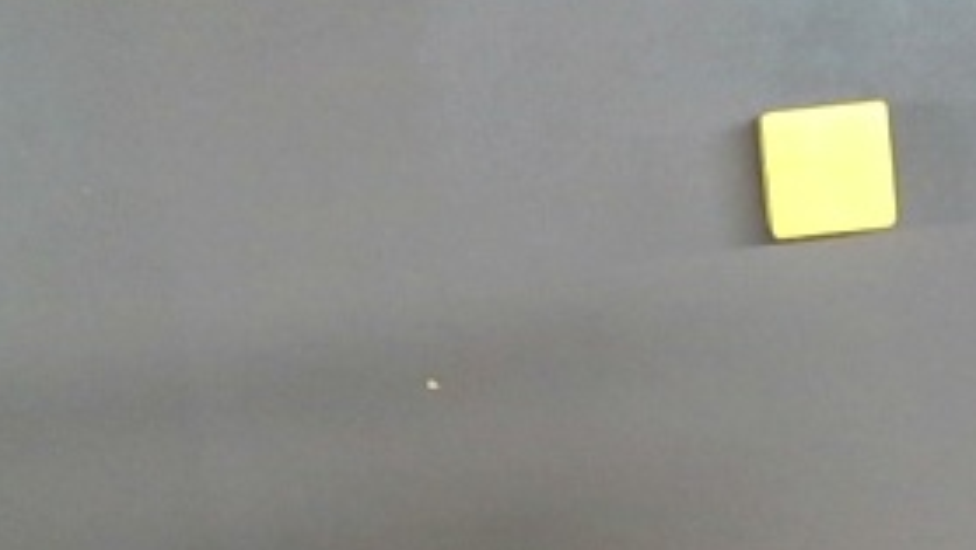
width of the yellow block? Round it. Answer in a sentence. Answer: In reality, the yellow block is 5 centimeters wide.
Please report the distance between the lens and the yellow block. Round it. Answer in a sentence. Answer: From the viewpoint of this photo, the yellow block is 53 centimeters away.
